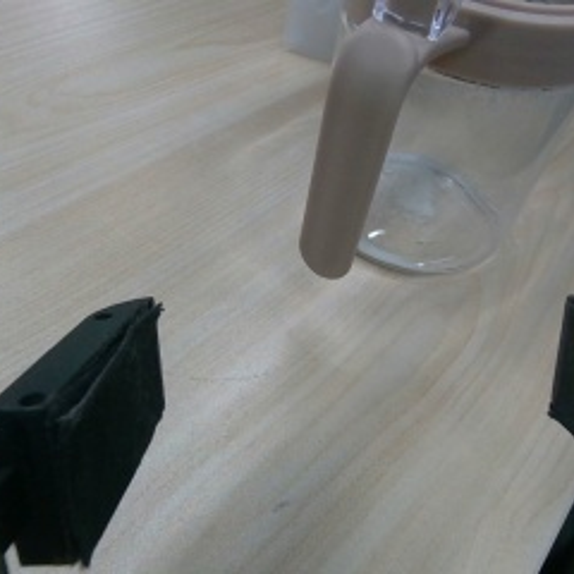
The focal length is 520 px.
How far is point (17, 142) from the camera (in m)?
0.210
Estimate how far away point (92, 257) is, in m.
0.178
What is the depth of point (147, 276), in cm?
17.6
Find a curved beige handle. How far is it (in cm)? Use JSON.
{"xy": [383, 56], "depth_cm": 11.3}
